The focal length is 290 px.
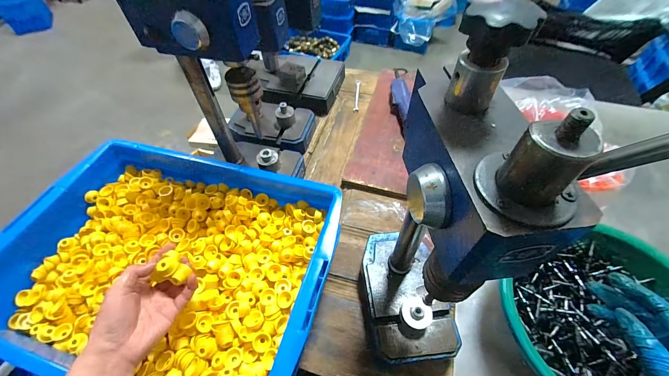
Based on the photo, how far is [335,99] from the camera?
80.4cm

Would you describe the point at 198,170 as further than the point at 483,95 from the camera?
Yes

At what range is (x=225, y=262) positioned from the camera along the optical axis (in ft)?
1.536

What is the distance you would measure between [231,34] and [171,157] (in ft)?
0.967

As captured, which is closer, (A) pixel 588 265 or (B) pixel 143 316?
(B) pixel 143 316

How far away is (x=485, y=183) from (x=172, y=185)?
0.557 metres

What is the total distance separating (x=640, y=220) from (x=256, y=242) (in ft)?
2.317

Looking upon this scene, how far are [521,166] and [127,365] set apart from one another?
0.407 m

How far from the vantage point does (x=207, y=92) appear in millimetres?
471

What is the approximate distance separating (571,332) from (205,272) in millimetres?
535

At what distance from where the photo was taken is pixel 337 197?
0.467 metres

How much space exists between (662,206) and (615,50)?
105.2cm

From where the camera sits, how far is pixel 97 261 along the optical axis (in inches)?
18.46

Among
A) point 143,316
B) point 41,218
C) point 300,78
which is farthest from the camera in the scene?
point 300,78

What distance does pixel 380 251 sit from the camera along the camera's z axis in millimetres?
485

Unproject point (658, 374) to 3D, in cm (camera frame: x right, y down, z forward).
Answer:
(29.8, 17.2, 26.2)

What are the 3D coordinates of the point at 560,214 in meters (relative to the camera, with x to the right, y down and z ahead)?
(0.122, 0.014, 0.154)

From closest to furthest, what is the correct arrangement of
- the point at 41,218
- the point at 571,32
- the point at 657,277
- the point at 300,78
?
the point at 657,277
the point at 41,218
the point at 300,78
the point at 571,32

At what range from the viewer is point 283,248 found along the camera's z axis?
0.474 metres

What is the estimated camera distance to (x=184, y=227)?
1.686ft

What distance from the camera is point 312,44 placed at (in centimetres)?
178.9

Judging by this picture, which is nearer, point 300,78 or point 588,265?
point 588,265

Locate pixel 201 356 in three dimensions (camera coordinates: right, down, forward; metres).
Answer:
(-0.175, 0.221, 0.374)
